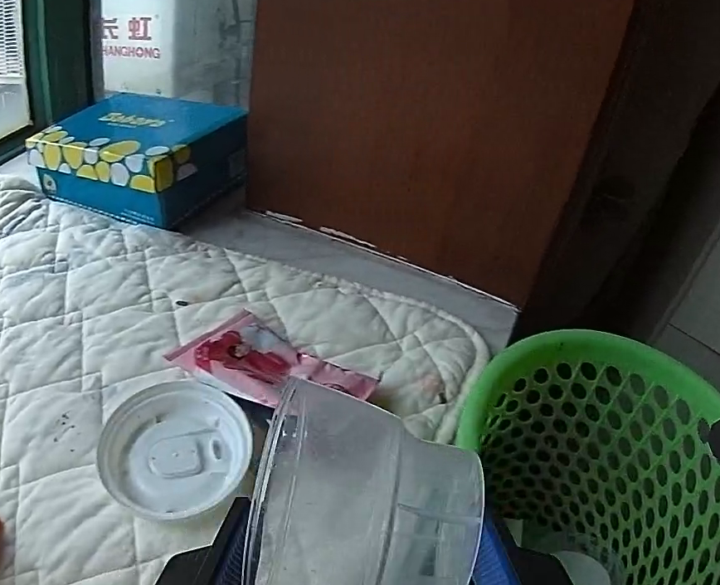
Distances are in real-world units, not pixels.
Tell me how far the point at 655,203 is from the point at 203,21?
86.6 cm

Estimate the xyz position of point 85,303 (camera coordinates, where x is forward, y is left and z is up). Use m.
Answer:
(0.385, 0.229, -0.001)

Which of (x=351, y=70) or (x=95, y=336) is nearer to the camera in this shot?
(x=95, y=336)

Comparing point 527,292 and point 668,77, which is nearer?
point 527,292

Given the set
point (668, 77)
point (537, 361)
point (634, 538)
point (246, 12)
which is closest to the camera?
point (537, 361)

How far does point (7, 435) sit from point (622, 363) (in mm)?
448

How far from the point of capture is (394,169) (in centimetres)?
43.6

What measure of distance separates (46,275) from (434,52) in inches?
14.98

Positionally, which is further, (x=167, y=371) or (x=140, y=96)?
(x=140, y=96)

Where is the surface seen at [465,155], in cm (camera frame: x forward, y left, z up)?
(40.0, -8.4, 11.3)

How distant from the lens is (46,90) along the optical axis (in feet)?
2.139

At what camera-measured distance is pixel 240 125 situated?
1.709 feet

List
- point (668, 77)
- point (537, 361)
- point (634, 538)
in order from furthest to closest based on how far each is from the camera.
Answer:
point (668, 77) > point (634, 538) > point (537, 361)

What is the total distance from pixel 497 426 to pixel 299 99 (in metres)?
0.321

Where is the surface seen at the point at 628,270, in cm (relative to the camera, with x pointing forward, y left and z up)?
(74.1, -42.7, 5.0)

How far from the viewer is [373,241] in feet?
1.594

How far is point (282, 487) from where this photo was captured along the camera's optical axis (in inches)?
4.32

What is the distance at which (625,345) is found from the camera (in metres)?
0.348

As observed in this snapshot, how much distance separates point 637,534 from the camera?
37.7 centimetres

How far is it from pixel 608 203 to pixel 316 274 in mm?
453

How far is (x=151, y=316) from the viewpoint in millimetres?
378

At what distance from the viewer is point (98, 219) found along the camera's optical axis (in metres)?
0.484

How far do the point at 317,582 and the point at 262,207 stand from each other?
456mm
